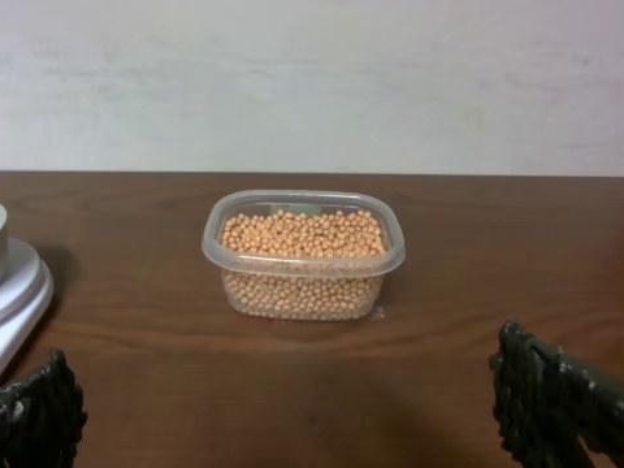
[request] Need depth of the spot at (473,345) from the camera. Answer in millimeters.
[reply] about 347 mm
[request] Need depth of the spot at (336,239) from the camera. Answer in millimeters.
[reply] about 372 mm
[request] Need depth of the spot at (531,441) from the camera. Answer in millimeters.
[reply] about 82 mm
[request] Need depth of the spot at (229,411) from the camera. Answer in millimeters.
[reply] about 278 mm
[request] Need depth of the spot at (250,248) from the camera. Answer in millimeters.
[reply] about 350 mm
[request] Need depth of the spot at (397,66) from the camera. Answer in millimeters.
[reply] about 556 mm
